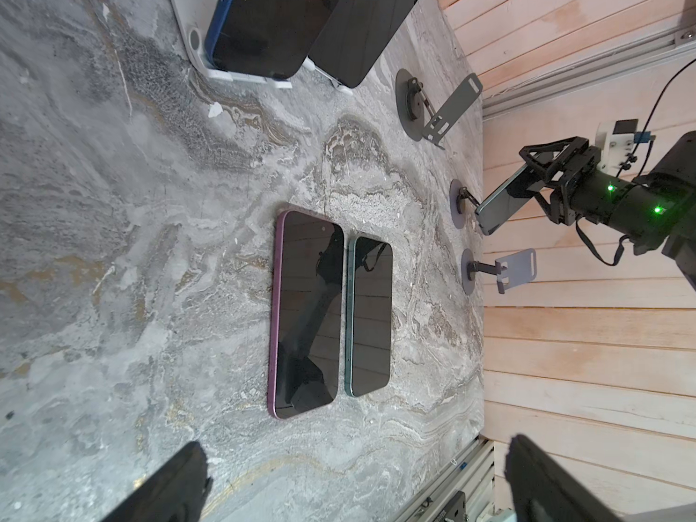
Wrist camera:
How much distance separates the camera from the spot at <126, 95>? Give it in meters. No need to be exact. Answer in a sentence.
The distance from the camera to the spot at <126, 95> is 0.17 meters.
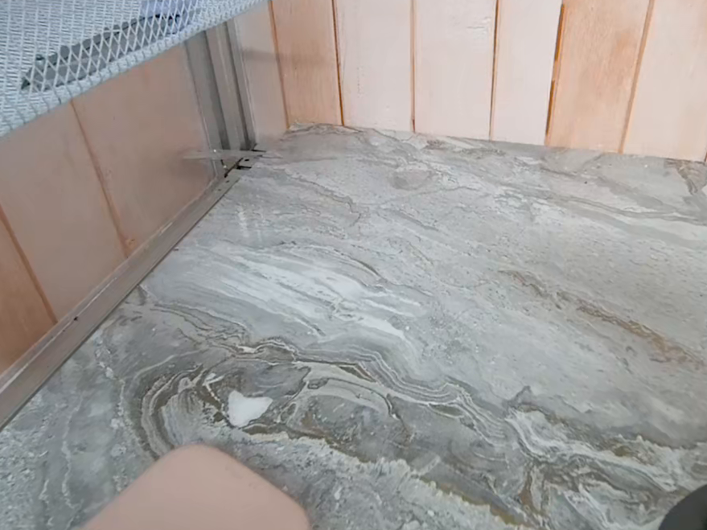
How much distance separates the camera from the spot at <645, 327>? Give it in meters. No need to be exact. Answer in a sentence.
The distance from the camera to the spot at <645, 327> is 0.28 meters.
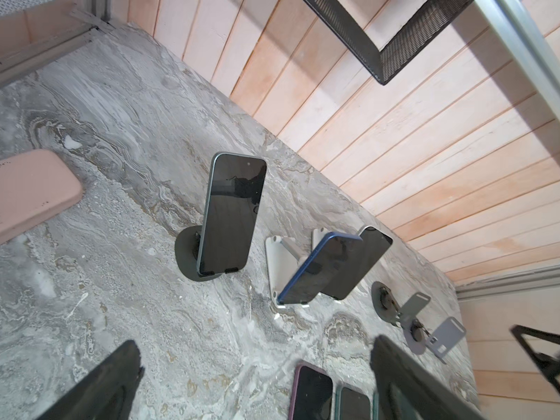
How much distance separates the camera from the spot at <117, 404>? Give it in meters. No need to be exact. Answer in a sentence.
The distance from the camera to the spot at <117, 404> is 0.07 meters.
